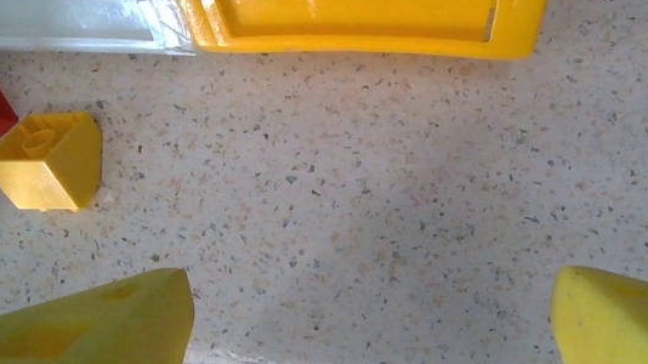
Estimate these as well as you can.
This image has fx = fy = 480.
- fingertip plane to the yellow bin at (x=362, y=15) (cm): 8.9
- the yellow bin at (x=362, y=15) lateral offset (cm; positive means right): -0.2
